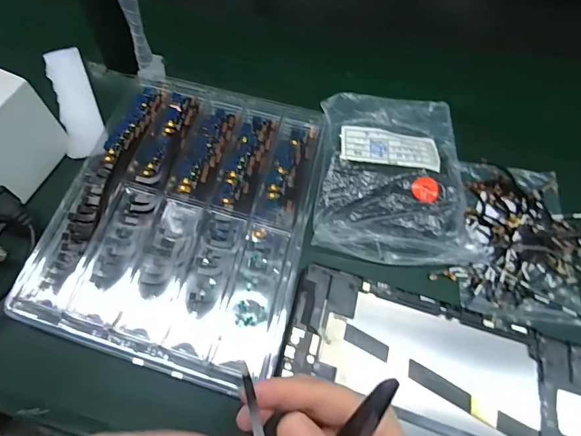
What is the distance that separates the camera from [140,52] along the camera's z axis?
0.392 m

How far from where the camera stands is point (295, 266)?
35.3 cm

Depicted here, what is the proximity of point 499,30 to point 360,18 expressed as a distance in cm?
35.0

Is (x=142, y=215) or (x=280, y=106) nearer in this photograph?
(x=142, y=215)

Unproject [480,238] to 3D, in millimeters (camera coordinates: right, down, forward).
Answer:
(170, 16, 384)

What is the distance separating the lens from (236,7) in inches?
39.14

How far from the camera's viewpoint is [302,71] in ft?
3.798

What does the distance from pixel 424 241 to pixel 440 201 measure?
4.9cm

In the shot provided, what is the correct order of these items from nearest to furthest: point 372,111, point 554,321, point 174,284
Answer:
point 174,284, point 554,321, point 372,111

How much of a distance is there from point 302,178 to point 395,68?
35.70 inches

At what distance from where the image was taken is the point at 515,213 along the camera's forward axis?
0.402 metres

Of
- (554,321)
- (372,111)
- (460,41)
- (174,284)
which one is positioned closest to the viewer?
(174,284)

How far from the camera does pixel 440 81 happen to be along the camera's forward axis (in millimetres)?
1130

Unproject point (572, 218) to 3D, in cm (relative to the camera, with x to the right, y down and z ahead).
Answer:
(26.4, -0.3, 40.9)

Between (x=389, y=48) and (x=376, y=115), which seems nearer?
(x=376, y=115)

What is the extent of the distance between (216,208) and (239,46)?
86.2cm

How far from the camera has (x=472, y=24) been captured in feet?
3.388

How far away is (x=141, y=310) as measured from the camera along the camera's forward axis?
32.0 cm

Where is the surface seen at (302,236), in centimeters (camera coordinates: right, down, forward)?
(0.9, 1.6, 36.6)

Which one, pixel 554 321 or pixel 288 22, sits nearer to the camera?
pixel 554 321

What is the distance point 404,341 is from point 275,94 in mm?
806

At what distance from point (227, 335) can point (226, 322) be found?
10mm

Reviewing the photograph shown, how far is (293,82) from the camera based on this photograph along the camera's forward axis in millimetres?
1169
